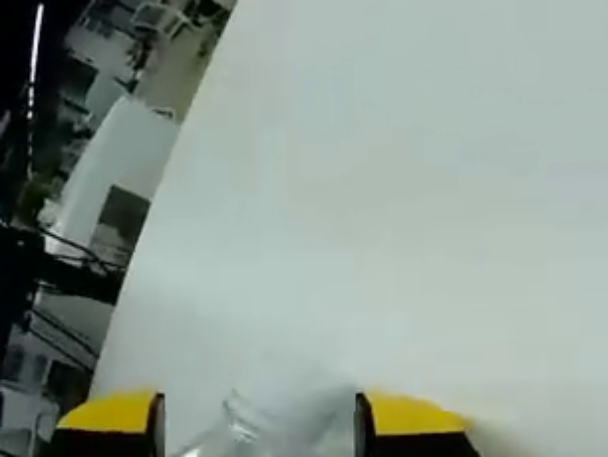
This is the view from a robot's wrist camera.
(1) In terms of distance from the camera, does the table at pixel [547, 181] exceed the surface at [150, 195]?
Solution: No.
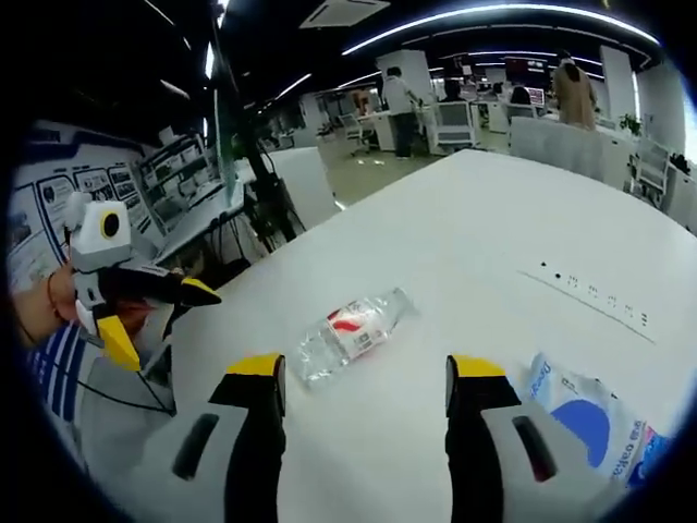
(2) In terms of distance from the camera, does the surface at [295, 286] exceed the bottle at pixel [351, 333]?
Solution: Yes.
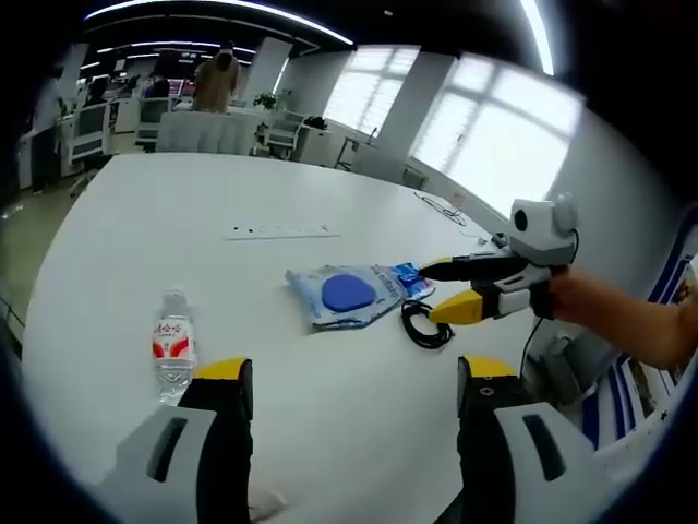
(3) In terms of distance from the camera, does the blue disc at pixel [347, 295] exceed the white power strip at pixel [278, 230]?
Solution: No.
